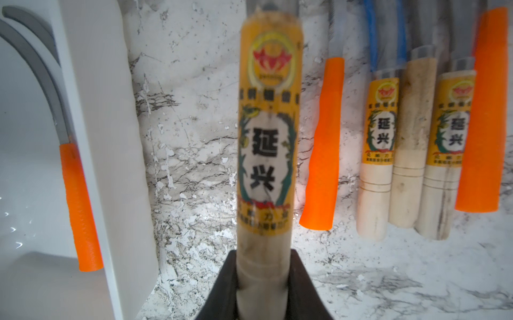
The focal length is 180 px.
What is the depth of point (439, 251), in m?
0.176
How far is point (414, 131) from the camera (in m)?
0.139
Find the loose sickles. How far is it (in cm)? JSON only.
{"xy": [380, 155], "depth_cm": 14.5}
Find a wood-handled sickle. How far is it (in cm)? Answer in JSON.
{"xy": [266, 139], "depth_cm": 5.6}
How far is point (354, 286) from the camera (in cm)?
19.7
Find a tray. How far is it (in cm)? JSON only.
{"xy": [111, 166], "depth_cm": 14.4}
